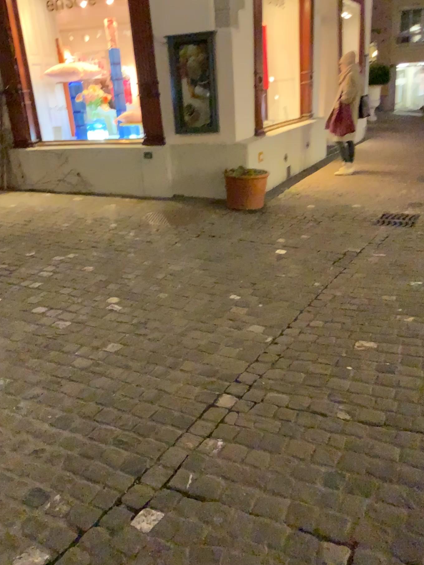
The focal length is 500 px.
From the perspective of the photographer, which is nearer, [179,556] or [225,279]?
[179,556]

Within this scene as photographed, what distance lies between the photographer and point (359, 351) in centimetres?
259

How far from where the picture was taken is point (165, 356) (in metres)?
2.64

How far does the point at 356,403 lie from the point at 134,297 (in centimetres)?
170

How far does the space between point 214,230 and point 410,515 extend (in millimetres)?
3445

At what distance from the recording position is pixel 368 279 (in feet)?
11.6

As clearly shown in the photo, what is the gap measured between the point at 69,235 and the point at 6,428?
2.85 meters

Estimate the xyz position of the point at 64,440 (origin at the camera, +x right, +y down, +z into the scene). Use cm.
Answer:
(-60, 64, 202)

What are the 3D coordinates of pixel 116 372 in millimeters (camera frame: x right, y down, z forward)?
(-483, 454, 2495)

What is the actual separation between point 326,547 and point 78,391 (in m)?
1.32

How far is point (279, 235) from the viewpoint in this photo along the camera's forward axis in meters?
4.59

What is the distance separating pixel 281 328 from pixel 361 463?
117 centimetres

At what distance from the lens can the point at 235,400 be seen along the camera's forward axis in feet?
7.41

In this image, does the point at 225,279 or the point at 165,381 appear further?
the point at 225,279

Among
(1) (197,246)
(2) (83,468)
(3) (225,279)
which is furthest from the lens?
(1) (197,246)

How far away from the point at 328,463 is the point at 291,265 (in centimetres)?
220

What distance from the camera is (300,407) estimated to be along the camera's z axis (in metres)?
2.18

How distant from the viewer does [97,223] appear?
4.97 m

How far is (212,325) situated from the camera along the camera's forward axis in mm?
2967

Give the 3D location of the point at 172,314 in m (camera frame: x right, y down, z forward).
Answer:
(-0.25, 0.20, 3.12)

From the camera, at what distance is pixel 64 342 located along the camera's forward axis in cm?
279

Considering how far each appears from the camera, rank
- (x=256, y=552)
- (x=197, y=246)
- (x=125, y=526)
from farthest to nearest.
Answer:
(x=197, y=246), (x=125, y=526), (x=256, y=552)

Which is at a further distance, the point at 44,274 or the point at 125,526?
the point at 44,274
